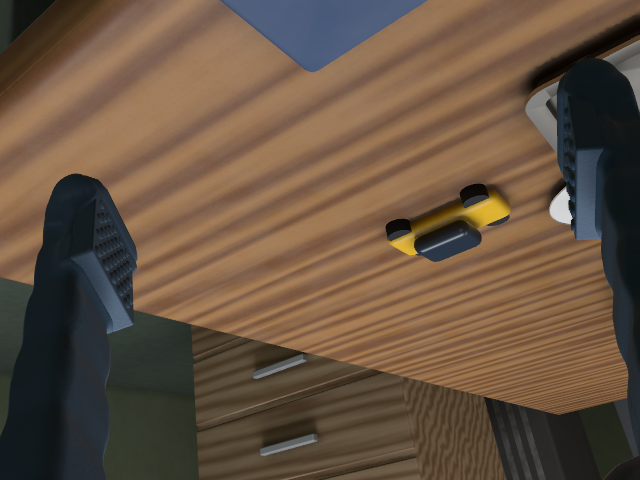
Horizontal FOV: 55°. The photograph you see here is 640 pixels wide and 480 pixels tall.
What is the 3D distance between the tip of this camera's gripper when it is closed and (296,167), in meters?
0.370

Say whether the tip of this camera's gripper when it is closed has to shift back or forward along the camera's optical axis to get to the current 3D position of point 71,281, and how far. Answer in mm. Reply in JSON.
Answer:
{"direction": "back", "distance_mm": 36}

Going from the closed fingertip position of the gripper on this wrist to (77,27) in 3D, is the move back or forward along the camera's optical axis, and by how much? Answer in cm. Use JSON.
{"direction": "forward", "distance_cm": 20.7}

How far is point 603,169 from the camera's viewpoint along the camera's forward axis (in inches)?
5.09

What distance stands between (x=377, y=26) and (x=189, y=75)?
135 millimetres

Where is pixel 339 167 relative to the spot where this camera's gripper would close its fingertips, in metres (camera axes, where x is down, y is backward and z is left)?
(-0.045, -0.377, -0.015)

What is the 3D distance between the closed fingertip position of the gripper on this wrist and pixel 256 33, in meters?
0.254

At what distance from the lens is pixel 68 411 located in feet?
0.358

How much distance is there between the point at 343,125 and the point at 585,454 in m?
2.609

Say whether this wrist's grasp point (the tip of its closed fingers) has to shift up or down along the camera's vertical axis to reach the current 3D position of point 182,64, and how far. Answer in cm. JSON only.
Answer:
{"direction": "up", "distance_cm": 9.8}

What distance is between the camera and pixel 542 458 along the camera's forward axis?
234.5 centimetres

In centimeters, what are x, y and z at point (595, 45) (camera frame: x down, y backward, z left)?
(-14.5, -45.6, -20.6)

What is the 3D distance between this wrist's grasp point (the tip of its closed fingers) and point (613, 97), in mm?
75

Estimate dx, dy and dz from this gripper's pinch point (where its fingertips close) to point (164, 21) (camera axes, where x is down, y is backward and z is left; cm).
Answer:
(-11.5, -20.4, 9.9)

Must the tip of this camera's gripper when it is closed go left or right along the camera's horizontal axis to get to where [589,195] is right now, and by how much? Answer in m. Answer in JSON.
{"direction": "right", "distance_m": 0.057}

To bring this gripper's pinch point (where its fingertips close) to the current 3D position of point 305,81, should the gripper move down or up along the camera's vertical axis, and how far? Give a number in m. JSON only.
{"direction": "up", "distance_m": 0.095}

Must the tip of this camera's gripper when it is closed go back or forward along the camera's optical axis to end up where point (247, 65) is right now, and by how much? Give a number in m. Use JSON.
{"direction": "forward", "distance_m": 0.247}

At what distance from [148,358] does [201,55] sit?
299.6cm

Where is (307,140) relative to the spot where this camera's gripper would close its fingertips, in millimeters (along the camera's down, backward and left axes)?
(-62, -334, 13)

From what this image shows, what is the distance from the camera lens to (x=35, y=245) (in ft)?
1.958
